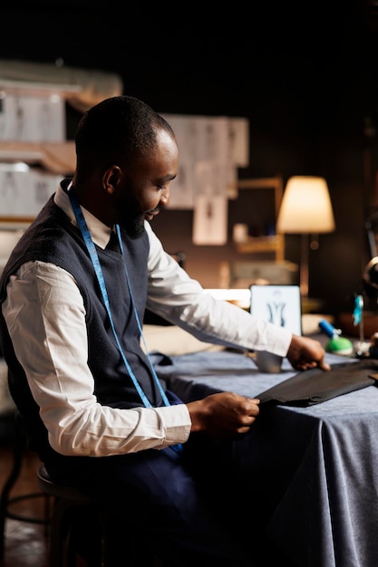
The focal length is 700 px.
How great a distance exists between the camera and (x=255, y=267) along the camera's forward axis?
523 centimetres

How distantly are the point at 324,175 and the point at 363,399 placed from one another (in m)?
5.08

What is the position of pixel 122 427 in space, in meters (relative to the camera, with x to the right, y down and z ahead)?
(-0.12, 0.27, 1.31)

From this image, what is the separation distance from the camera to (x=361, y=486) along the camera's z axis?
1382mm

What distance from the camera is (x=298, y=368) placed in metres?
1.85

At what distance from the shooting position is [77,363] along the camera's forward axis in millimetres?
1308

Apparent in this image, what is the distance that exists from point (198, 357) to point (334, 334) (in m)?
0.42

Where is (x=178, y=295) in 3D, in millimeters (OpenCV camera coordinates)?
(-29, 33, 1884)

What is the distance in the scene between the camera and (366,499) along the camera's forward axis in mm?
1379

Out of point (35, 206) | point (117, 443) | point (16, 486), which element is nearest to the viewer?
point (117, 443)

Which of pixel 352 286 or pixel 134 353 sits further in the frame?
pixel 352 286

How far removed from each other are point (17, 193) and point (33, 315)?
4022mm

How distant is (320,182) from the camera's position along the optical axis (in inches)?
219

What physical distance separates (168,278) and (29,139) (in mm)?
3708

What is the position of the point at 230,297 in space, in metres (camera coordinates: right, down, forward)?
(0.16, 0.06, 2.75)

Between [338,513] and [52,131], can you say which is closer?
[338,513]

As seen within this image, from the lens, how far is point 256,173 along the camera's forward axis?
20.3 feet

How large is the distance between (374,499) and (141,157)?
0.83 m

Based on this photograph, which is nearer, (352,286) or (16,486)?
(16,486)

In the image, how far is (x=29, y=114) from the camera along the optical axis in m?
5.23

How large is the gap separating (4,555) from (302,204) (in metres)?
3.70

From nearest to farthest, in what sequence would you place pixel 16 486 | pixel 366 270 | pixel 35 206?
pixel 366 270 → pixel 16 486 → pixel 35 206

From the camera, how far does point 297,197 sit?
553cm
